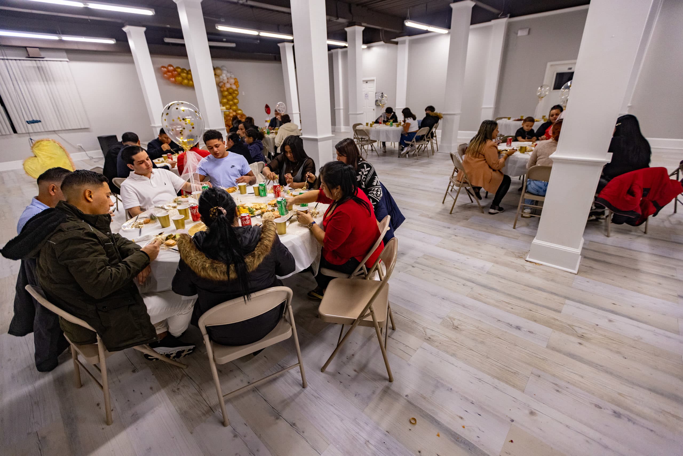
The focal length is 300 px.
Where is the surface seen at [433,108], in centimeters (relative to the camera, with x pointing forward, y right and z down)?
(772, 242, -312)

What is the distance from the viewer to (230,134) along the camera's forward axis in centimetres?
401

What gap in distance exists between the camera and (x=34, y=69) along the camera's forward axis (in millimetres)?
8102

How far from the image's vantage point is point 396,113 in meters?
11.7

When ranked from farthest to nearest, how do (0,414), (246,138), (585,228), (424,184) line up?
(424,184)
(246,138)
(585,228)
(0,414)

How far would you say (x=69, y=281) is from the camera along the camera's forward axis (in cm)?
137

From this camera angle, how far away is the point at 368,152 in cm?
893

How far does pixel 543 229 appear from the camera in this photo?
112 inches

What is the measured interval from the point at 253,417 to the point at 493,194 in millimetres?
4586

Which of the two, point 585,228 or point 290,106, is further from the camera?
point 290,106

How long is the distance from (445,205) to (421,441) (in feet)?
11.4

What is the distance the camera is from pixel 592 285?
2541mm

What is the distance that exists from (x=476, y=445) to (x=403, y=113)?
7462 mm

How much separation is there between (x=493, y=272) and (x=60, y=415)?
10.8ft

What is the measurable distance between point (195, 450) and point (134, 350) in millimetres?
981

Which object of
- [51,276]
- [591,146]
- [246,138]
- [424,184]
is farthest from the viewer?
[424,184]

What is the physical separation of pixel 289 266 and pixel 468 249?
7.70ft

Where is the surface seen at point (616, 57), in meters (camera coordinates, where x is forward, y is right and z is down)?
(2.14, 2.00, -1.24)

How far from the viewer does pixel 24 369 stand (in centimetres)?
194

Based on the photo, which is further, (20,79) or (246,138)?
(20,79)

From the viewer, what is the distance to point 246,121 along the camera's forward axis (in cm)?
604

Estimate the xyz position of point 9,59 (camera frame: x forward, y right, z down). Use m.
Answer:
(7.76, -8.72, -4.41)

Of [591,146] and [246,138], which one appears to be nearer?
[591,146]
